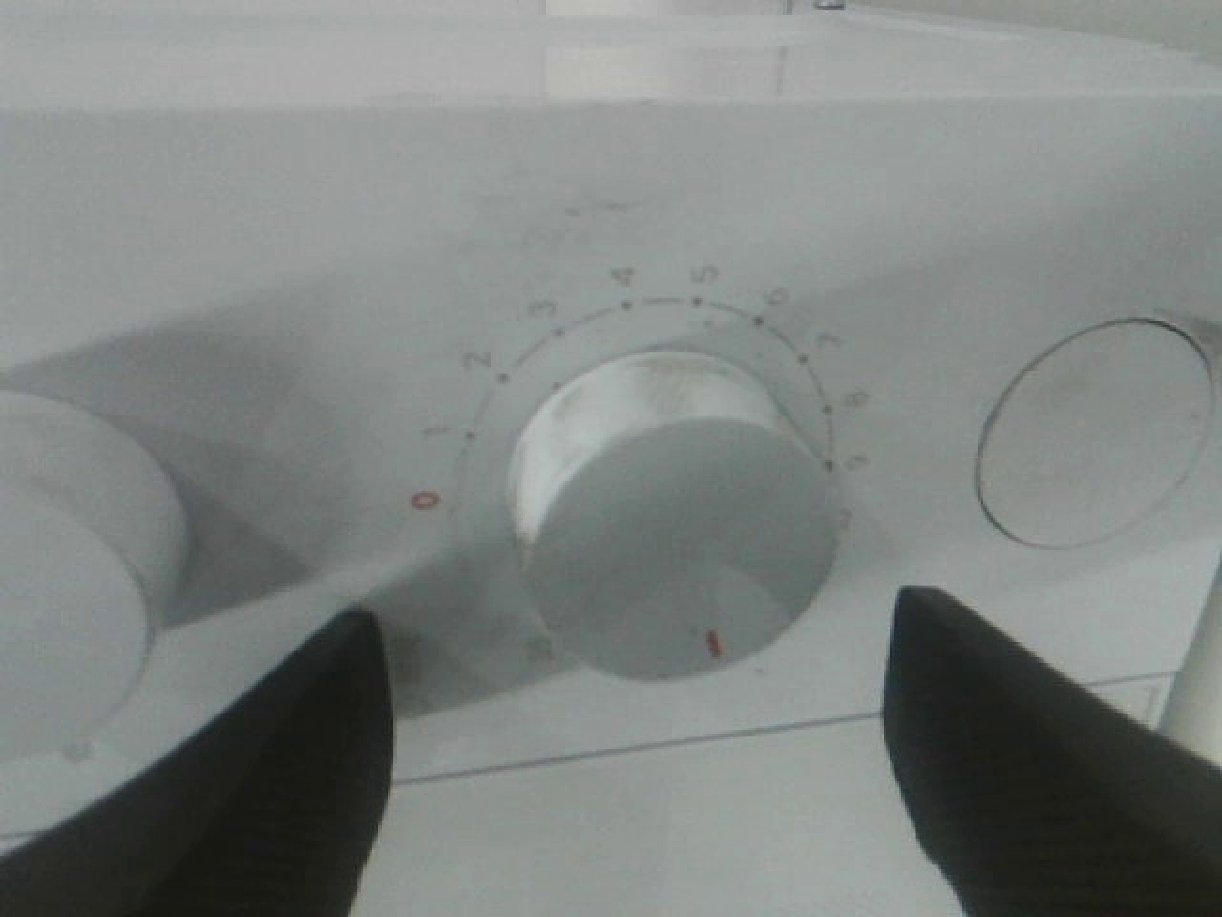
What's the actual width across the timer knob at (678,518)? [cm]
~3.5cm
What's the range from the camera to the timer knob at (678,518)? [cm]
~10.6cm
